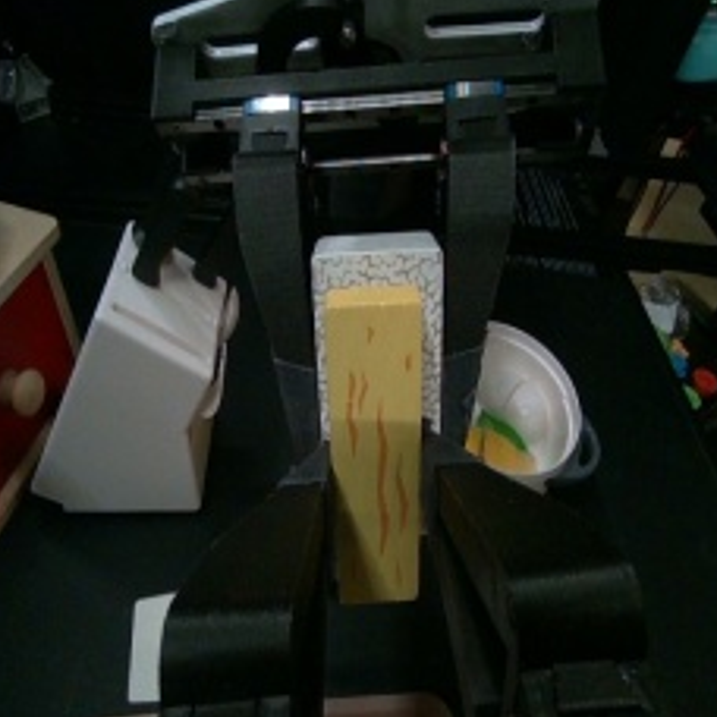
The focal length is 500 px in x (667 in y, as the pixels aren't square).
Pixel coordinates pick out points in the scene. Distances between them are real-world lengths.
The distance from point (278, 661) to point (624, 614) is 2.0 inches.
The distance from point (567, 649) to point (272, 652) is 1.7 inches.
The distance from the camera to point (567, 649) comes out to 2.8 inches.
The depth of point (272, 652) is 2.7 inches.
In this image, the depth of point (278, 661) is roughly 2.7 inches.
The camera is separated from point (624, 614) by 2.8 inches.
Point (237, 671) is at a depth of 2.7 inches.
